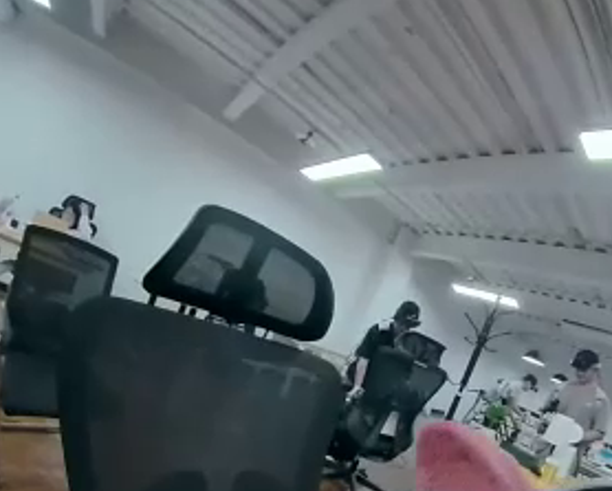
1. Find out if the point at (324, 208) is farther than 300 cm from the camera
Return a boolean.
true
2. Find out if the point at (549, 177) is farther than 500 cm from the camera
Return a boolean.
false
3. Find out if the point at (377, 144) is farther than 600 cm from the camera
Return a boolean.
false
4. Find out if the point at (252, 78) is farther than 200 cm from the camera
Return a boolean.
true
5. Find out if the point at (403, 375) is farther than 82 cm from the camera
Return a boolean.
true
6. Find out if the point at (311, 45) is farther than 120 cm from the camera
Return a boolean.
true
